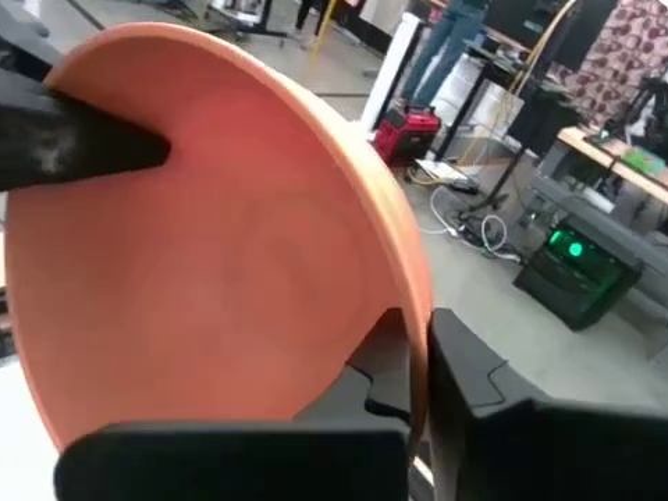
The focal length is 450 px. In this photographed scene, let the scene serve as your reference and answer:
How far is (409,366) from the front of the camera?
0.081 m

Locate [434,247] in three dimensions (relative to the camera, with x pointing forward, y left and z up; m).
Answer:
(1.631, -0.366, 0.012)

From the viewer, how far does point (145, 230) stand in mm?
172

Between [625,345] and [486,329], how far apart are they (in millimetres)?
575

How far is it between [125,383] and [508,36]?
1.786 meters

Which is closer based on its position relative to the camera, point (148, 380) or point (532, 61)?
point (148, 380)

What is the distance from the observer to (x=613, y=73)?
191.1 centimetres

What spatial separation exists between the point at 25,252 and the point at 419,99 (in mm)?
2039

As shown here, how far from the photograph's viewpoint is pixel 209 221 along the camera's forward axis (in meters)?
0.174

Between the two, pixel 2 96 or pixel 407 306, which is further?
pixel 2 96

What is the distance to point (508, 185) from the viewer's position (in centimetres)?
172.6

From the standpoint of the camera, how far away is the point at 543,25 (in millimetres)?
1489

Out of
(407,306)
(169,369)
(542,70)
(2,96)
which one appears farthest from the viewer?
(542,70)

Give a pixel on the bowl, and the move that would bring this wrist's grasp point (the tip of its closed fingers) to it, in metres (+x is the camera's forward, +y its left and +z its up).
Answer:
(228, 265), offset (0.069, 0.056, 0.013)

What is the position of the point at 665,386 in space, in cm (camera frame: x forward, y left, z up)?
(141.2, -108.2, -44.3)

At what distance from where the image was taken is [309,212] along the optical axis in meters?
0.157

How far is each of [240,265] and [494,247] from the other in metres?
1.598

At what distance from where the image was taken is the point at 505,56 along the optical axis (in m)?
1.608
